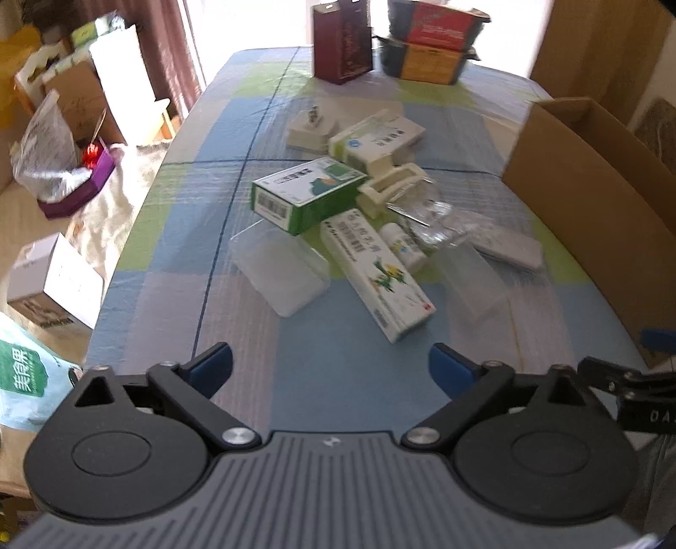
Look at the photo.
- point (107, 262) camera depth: 23.9 in.
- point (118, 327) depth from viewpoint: 9.9 in.
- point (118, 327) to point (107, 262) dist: 19.0 in.
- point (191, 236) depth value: 12.3 in.
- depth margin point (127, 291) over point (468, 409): 8.1 in.
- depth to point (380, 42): 18.5 in.
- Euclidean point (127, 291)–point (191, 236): 3.6 in.
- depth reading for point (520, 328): 10.3 in.
